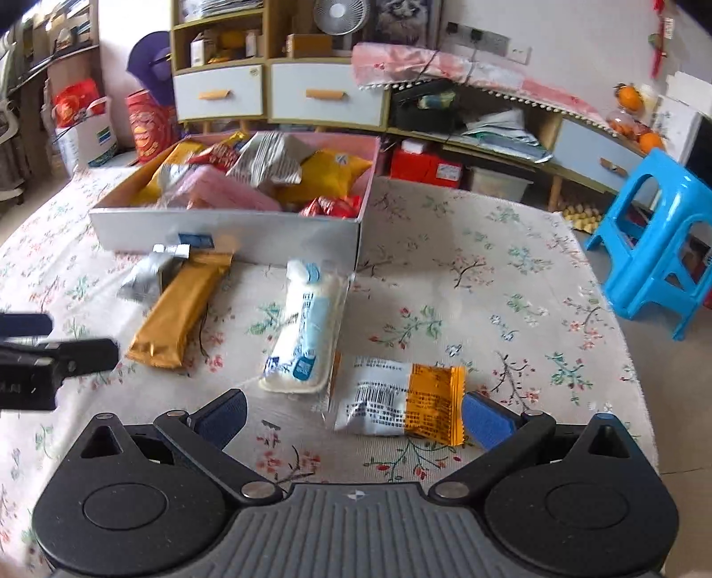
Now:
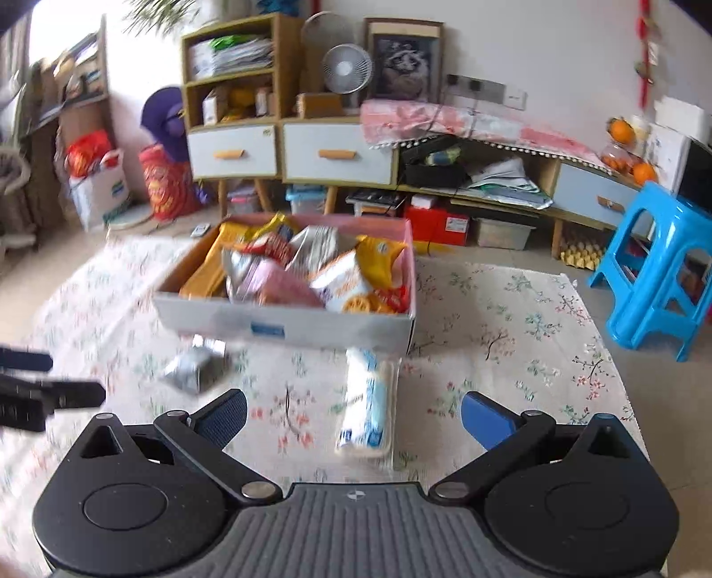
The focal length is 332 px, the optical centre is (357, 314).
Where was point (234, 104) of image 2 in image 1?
[223, 46]
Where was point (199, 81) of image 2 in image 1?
[187, 24]
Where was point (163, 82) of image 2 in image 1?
[153, 29]
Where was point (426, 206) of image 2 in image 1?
[417, 151]
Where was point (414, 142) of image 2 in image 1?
[407, 85]
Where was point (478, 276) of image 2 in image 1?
[456, 202]
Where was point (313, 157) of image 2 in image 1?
[300, 97]
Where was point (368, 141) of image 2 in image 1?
[358, 81]
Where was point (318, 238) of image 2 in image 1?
[266, 142]
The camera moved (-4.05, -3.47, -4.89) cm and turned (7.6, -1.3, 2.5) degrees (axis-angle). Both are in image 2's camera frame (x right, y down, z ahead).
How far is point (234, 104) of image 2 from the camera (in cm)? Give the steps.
Match in image 1: (223, 46)
Lens distortion: too large to triangulate
Estimated depth: about 102.3 cm
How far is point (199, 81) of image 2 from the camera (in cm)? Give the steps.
Match in image 1: (187, 24)
Lens distortion: too large to triangulate
Estimated depth: about 85.5 cm
